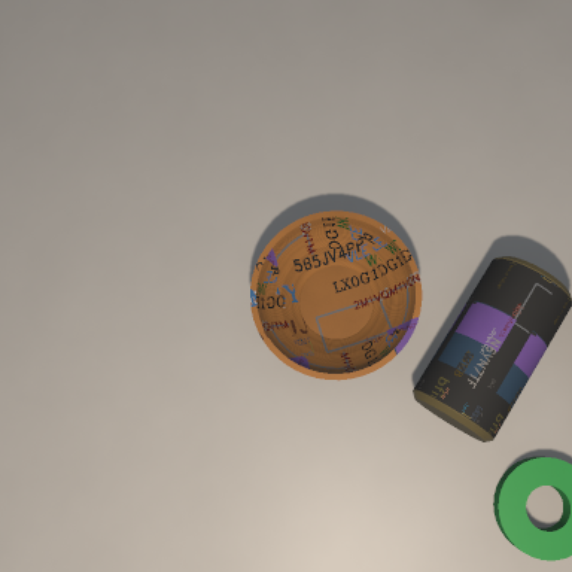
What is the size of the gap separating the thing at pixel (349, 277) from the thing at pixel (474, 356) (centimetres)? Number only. 2
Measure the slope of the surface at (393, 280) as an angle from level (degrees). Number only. 49
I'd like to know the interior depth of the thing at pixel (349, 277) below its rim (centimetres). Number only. 4
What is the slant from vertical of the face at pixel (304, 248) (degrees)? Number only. 40
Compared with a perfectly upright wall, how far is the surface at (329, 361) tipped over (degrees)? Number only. 38
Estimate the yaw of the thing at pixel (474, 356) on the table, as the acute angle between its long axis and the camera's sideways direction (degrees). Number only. 57
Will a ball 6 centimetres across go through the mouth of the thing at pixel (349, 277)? yes
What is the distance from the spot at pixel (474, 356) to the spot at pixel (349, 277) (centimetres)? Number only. 12
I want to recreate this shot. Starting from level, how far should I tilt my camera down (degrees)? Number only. 78
